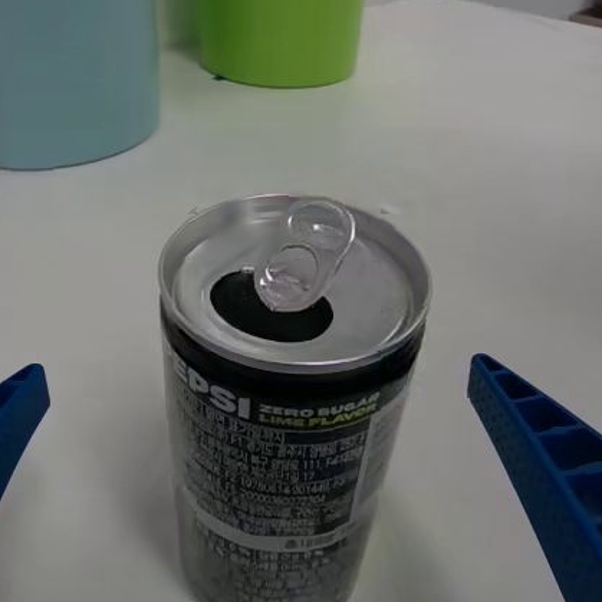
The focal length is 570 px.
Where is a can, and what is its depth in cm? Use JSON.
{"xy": [288, 362], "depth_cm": 9.2}
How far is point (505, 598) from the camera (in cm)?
15.3
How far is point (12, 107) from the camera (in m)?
0.33
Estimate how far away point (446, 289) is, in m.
0.27
